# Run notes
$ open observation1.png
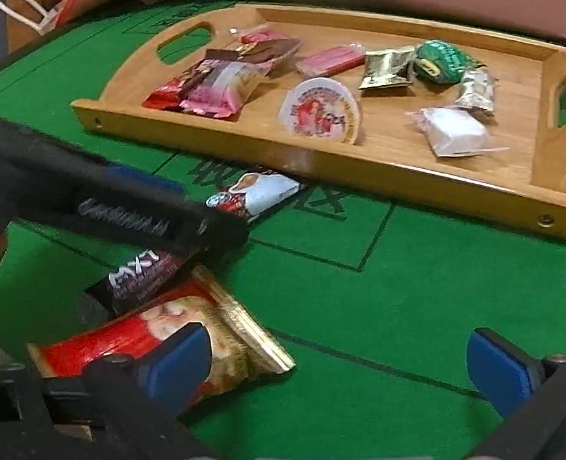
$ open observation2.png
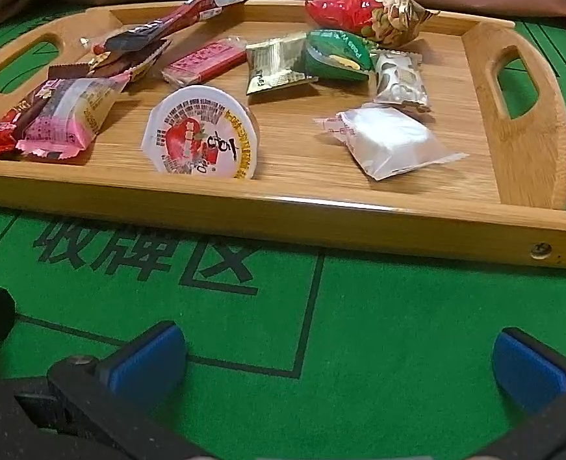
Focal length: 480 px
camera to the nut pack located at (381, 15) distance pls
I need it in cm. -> 28.5
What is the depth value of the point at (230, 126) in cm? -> 18.7
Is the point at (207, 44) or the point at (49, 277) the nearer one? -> point at (49, 277)
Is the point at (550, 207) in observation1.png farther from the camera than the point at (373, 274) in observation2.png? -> Yep.
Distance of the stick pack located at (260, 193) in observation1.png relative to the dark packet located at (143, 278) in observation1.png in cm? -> 8.5
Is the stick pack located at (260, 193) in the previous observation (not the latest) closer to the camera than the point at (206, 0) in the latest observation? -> Yep.
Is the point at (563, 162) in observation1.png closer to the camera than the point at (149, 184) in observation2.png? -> Nope.
